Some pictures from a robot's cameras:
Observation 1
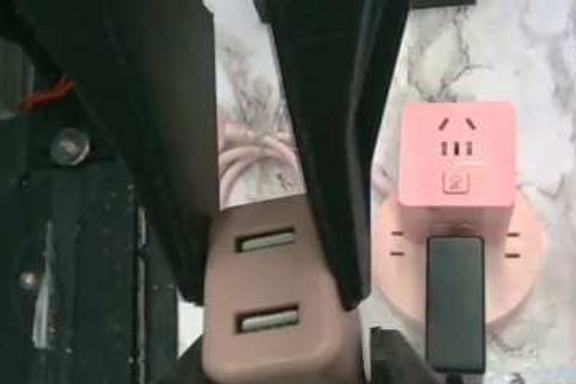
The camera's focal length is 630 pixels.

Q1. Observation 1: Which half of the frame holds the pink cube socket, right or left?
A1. right

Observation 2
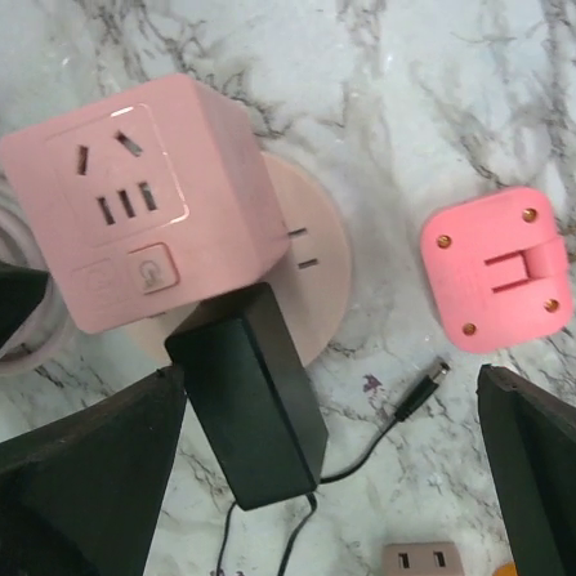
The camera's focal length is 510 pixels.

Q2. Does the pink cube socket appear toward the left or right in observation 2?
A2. left

